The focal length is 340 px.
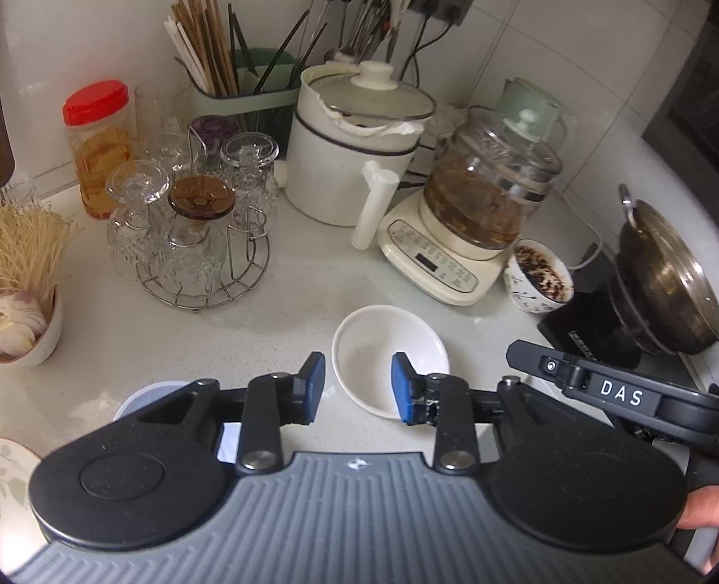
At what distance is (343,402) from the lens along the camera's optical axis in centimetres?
32.4

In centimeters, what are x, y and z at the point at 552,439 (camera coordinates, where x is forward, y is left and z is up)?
(6.0, -4.3, -3.5)

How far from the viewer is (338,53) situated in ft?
1.431

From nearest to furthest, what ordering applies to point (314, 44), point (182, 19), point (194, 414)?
point (194, 414), point (182, 19), point (314, 44)

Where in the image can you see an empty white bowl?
[382,346]

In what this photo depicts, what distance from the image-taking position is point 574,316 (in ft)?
1.636

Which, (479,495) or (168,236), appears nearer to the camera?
(479,495)

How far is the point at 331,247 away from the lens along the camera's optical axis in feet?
1.453

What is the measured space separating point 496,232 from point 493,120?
0.485 feet

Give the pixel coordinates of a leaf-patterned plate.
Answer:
(9, 463)

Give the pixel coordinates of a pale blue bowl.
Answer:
(148,395)

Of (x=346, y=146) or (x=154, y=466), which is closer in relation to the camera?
(x=154, y=466)

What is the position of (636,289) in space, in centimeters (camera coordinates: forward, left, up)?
(44.1, -48.5, -1.3)

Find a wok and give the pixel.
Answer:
(661, 270)

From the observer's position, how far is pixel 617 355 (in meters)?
0.479

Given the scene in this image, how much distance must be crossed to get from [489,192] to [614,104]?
633mm

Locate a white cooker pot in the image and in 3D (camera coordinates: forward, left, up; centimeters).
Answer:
(355, 148), at (36.5, 0.4, 15.2)

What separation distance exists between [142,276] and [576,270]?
0.755m

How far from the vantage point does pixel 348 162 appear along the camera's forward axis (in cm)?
37.9

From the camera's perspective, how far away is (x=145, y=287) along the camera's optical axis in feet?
1.071

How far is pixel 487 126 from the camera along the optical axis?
35.2 cm

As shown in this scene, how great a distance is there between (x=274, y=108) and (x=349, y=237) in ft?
0.706
